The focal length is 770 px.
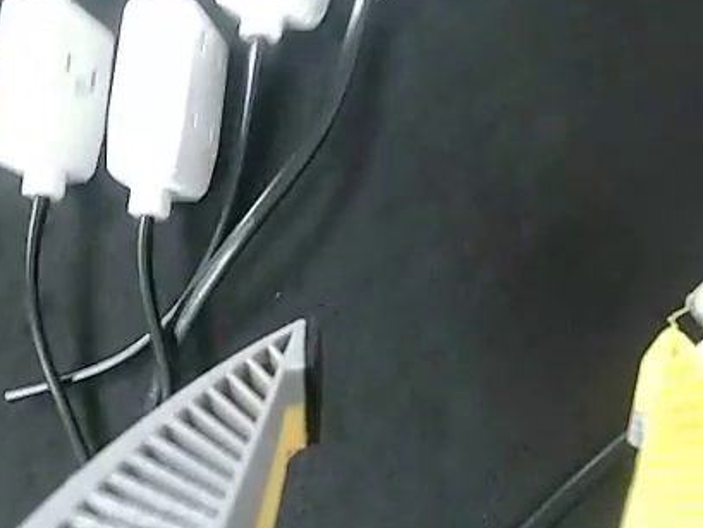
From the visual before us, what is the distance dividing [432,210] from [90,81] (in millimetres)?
112

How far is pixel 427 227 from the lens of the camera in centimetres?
21.2

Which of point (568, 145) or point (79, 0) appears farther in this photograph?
point (79, 0)

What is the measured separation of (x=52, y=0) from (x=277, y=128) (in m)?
0.07

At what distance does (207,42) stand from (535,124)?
9.6 cm

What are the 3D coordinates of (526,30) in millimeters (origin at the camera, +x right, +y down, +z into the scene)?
(50, -66, 216)

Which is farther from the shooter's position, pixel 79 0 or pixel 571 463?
pixel 79 0

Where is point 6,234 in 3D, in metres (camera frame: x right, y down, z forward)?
(-0.111, -0.010, 0.253)

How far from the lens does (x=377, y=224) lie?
21.6 cm

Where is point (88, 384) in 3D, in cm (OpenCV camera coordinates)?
(-7.8, 3.5, 23.4)

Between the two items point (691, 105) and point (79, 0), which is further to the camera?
point (79, 0)

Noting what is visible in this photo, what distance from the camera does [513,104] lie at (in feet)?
0.70

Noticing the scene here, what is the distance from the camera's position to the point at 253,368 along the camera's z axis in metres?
0.12

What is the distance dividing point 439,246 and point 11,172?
14.6 cm

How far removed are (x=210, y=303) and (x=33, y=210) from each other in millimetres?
61

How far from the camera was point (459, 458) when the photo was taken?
7.72 inches

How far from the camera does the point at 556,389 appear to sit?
19.3 centimetres

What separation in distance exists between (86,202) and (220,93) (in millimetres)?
57

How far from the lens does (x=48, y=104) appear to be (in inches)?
8.78

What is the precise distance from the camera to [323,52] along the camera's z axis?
0.23 metres

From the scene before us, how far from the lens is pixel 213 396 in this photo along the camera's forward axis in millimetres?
109
